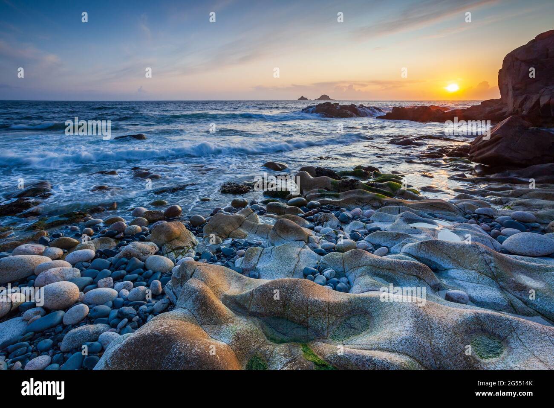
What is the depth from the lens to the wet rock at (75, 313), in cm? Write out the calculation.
Opposite edges: (62, 323), (88, 306)
True size parallel to the image plane ≈ 38.1 cm
Apparent size = √((88 - 62)² + (323 - 306)²) = 31 px
Focal length ≈ 270 px
Distance from the camera = focal length · true size / apparent size = 270 · 38.1 / 31 = 331.8 cm
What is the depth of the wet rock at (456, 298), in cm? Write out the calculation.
Opposite edges: (445, 294), (469, 298)
True size parallel to the image plane ≈ 29.6 cm
Apparent size = √((469 - 445)² + (298 - 294)²) = 24 px
Distance from the camera = focal length · true size / apparent size = 270 · 29.6 / 24 = 333.0 cm
